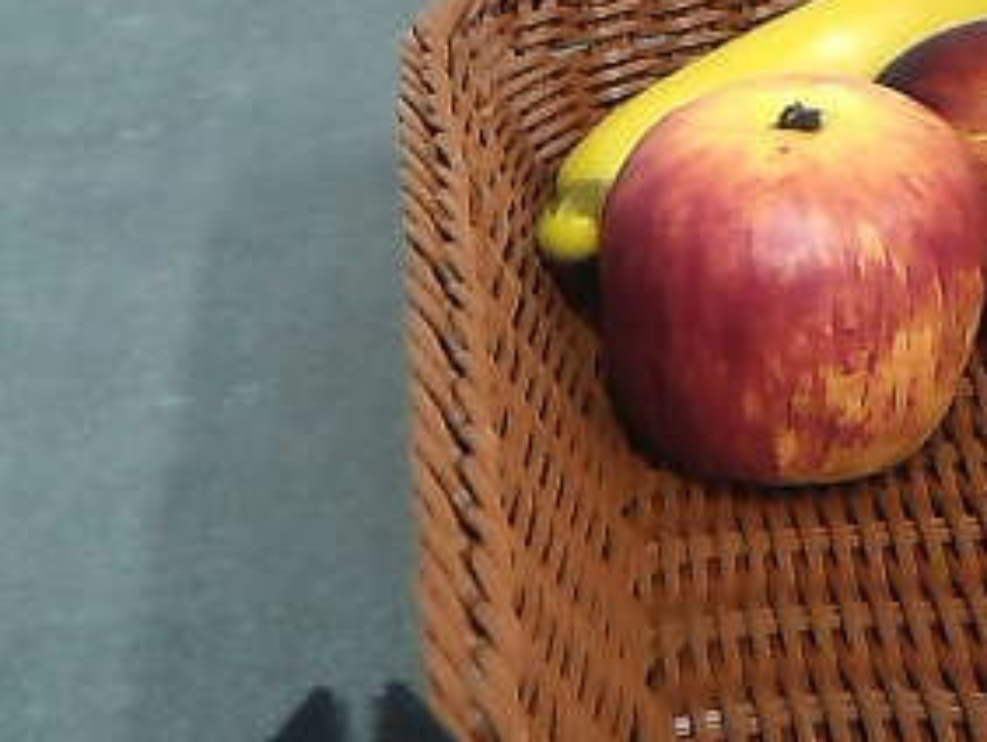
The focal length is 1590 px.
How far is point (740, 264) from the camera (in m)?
0.269
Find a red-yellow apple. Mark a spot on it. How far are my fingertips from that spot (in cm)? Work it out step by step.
Where the fingertips would meet: pixel (375, 733), depth: about 12.3 cm
Red-yellow apple: pixel (799, 253), depth: about 26.6 cm
Forward = object depth - fingertip depth = 26.6 - 12.3 = 14.3 cm
Right of the fingertips: about 7.2 cm
Down from the fingertips: about -4.6 cm
Distance = sqrt(forward^2 + right^2 + down^2) = sqrt(14.3^2 + 7.2^2 + (-4.6)^2) = 16.7 cm
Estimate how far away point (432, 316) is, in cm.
27.6
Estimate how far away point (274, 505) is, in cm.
33.3
